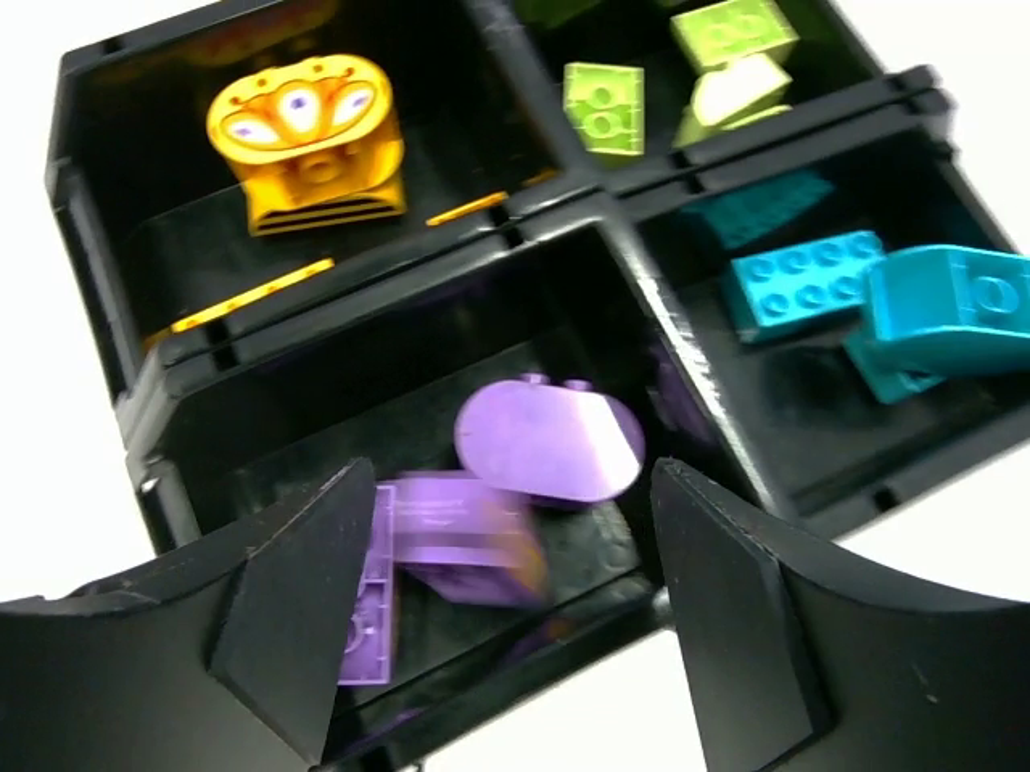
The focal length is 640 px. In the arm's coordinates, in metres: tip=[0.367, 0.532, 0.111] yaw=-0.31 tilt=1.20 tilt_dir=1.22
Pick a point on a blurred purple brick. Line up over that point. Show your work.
Blurred purple brick: pixel (459, 539)
Going straight down, the gripper lands at: (495, 511)
Offset right in the picture: about -0.012 m
Offset up in the picture: about -0.009 m
Picture right, in the arm's axes = (cos(yaw), sin(yaw)) = (cos(-0.31), sin(-0.31)) = (0.952, -0.305)
Picture up, in the arm's axes = (-sin(yaw), cos(yaw)) = (0.305, 0.952)
Move = offset right * picture right + offset up * picture up = -0.012 * (0.952, -0.305) + (-0.009) * (0.305, 0.952) = (-0.014, -0.005) m
Goal = tip + move = (0.367, 0.532) + (-0.014, -0.005) = (0.353, 0.527) m
Length of the move = sqrt((-0.014)^2 + (-0.005)^2) = 0.015 m
Lined up before the move (within 0.02 m)? 0.015 < 0.02, so yes
